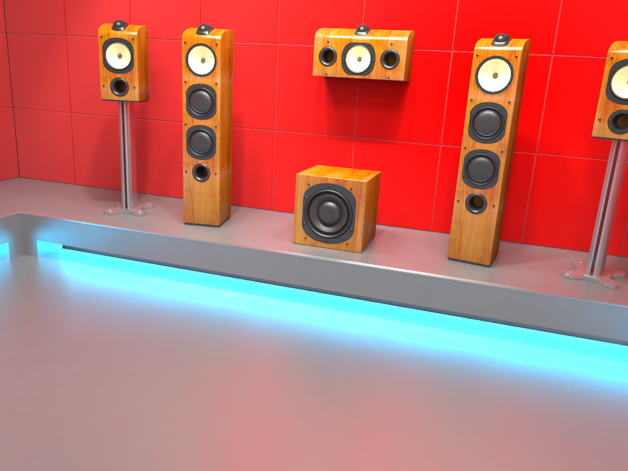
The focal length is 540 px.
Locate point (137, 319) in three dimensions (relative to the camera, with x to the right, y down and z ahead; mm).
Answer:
(-779, 371, 2394)

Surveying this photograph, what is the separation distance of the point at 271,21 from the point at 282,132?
0.64 meters

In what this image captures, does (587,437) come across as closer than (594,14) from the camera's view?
Yes

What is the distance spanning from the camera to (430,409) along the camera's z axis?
6.08 ft

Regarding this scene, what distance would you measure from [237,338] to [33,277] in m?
1.26

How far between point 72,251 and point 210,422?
1.95 m

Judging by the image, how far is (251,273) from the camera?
8.85ft

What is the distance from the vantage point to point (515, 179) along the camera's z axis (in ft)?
9.71

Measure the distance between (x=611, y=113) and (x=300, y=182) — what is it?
1399mm

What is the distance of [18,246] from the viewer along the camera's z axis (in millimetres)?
3077

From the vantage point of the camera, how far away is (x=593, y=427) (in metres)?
1.81

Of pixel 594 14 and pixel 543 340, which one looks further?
pixel 594 14

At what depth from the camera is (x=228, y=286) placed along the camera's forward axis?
2.83 meters

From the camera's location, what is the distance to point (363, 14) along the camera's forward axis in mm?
2993

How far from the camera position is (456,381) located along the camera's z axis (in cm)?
205

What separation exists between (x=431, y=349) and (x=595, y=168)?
139cm

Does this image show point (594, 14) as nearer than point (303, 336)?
No

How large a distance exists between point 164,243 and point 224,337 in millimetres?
773

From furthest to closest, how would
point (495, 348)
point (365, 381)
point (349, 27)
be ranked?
point (349, 27) > point (495, 348) > point (365, 381)

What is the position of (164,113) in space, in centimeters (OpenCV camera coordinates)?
(-97, -79, 352)

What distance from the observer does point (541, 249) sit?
9.66ft

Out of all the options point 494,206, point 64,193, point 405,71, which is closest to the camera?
point 494,206

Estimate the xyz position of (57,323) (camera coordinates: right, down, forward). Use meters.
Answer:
(-1.09, 0.37, 2.32)
